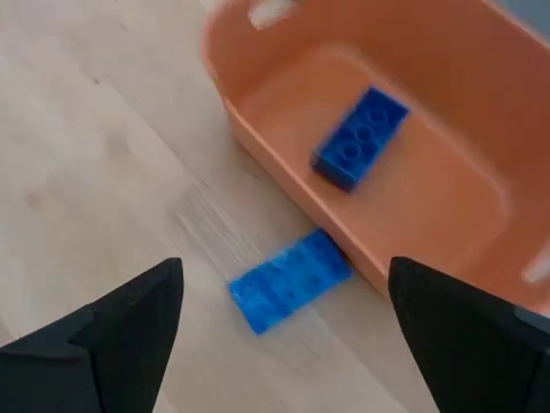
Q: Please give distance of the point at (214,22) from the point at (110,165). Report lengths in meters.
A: approx. 0.113 m
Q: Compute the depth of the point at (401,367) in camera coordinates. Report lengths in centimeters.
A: approx. 20.8 cm
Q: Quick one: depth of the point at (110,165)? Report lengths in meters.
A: approx. 0.232 m
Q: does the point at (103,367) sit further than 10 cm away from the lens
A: no
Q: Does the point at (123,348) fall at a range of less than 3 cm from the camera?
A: no
